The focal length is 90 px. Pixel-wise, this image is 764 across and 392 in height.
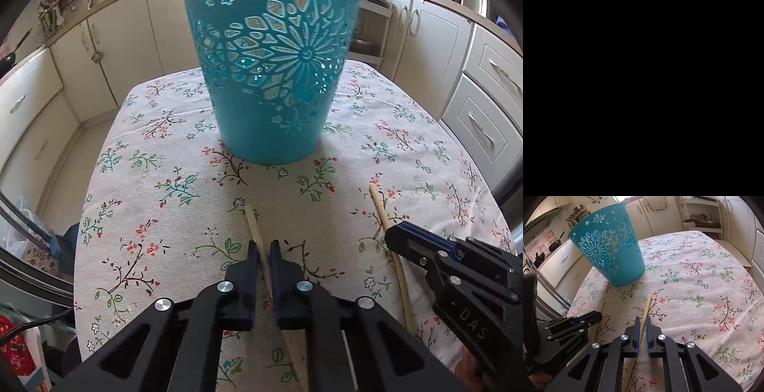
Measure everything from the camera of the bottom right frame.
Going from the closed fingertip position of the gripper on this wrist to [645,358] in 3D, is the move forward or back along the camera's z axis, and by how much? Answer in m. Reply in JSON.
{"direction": "back", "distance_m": 0.032}

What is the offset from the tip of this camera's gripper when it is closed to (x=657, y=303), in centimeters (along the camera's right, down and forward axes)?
(2.1, -2.7, 1.4)

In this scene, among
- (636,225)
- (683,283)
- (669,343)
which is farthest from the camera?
(636,225)

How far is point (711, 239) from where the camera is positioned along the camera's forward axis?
19.8 cm

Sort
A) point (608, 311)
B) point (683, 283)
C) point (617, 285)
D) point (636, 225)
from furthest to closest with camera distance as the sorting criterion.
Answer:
point (636, 225) > point (617, 285) > point (608, 311) > point (683, 283)

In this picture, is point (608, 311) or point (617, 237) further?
point (608, 311)

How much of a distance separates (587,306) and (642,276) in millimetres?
156

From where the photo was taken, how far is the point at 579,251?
1.040 metres

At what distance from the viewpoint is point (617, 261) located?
151mm

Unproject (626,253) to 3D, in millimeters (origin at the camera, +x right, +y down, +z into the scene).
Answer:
(-30, -78, 149)

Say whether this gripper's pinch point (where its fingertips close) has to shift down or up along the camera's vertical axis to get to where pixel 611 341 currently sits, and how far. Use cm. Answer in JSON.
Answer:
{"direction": "down", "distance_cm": 3.3}

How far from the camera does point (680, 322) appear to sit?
11.0cm

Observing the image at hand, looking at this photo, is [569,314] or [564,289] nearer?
[569,314]

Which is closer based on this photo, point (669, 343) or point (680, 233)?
point (669, 343)

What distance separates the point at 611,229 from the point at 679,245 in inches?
7.94

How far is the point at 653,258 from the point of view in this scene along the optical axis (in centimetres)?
22.6

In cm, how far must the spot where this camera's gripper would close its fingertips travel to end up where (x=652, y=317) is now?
1.4

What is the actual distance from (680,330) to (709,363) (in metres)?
0.064

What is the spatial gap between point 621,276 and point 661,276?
80 mm

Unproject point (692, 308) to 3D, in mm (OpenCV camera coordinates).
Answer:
(68, 15, 116)

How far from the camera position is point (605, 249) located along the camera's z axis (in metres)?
0.126

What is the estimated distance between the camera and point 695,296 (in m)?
0.124

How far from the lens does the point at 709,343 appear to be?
7.8 centimetres

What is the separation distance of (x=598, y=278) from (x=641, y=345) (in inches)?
9.70

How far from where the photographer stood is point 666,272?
0.180 meters

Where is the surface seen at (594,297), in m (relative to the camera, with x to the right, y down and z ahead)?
(-0.127, 0.002, 0.214)

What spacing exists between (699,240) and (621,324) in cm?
32.4
